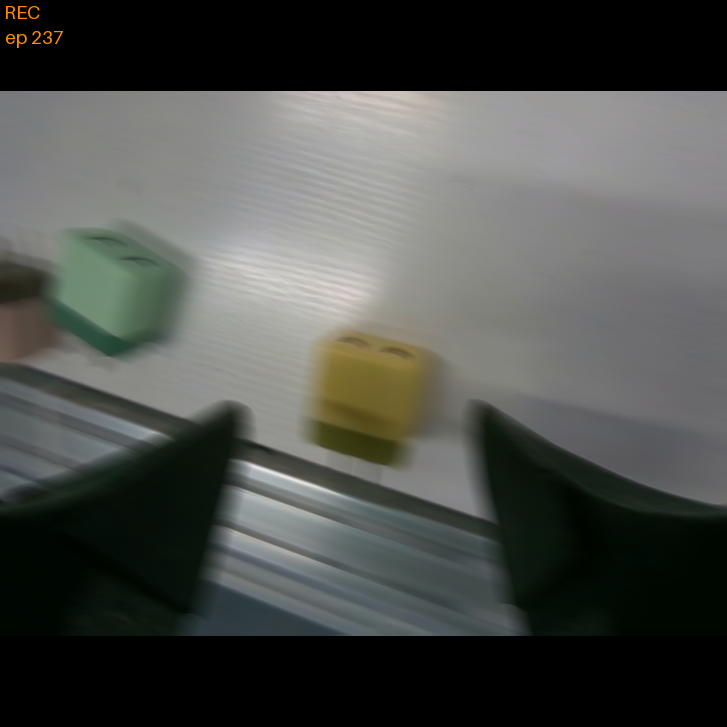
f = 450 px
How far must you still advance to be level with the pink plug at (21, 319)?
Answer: Around 2.8 inches
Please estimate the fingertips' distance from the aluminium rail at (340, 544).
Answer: Around 4.3 inches
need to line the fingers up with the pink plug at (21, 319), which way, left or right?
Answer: Left
